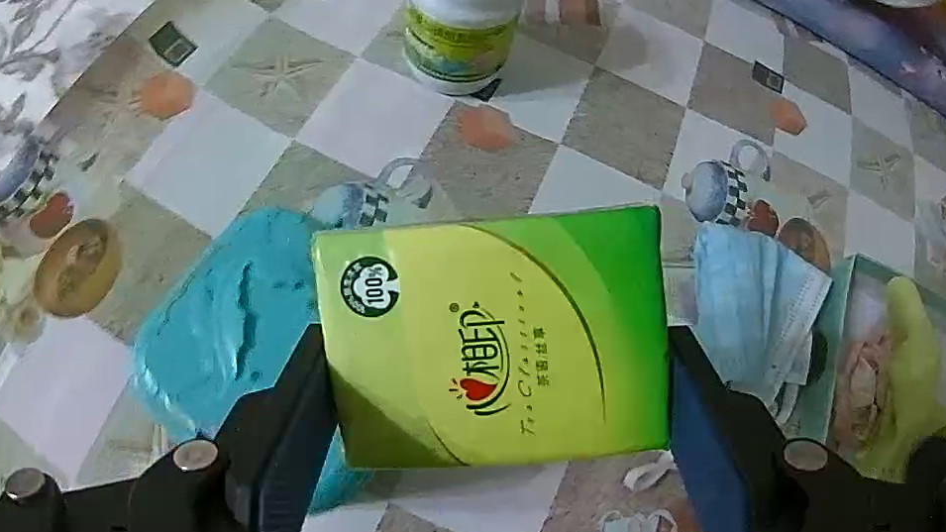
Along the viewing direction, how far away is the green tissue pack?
0.101 m
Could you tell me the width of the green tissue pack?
0.060 m
